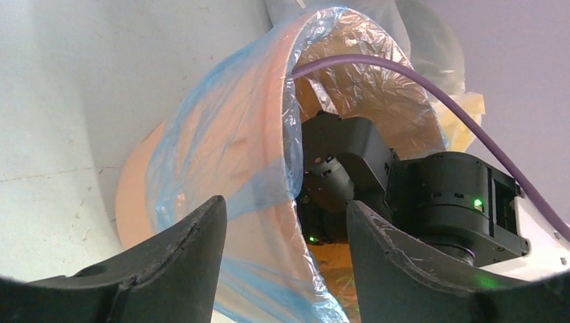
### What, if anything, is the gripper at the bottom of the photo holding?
The gripper's fingers are open and do not appear to be holding anything, although the edge of a plastic-lined container lies between them.

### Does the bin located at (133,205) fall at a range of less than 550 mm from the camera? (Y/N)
Y

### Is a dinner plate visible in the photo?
No, none is visible.

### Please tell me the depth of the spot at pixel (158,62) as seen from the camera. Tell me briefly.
Depth: 404 mm.

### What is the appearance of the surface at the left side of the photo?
A pale, whitish surface with a seam

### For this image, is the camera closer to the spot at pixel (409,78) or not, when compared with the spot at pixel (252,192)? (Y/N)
N

